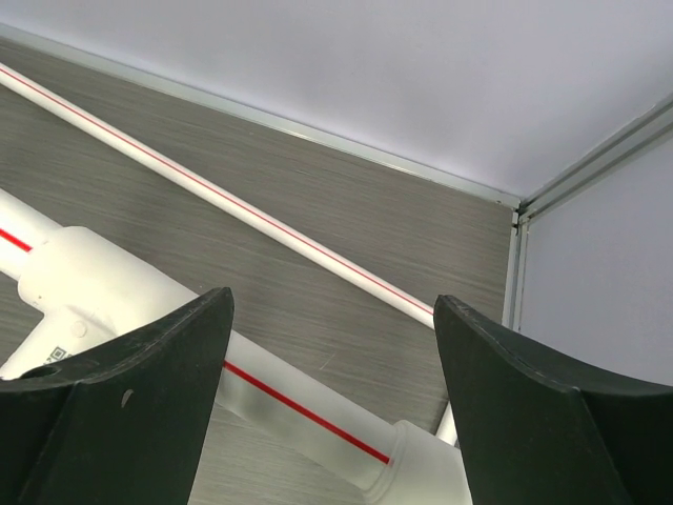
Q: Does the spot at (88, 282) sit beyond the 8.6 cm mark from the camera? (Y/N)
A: Y
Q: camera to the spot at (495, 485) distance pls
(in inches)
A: The spot at (495, 485) appears at a camera distance of 3.6 in.
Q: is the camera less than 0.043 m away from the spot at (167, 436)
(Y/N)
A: N
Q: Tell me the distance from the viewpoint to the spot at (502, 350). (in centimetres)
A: From the viewpoint of this photo, the spot at (502, 350) is 9.0 cm away.
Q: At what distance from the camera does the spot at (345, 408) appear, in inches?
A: The spot at (345, 408) appears at a camera distance of 6.0 in.
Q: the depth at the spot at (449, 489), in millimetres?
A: The estimated depth of the spot at (449, 489) from the camera is 141 mm.
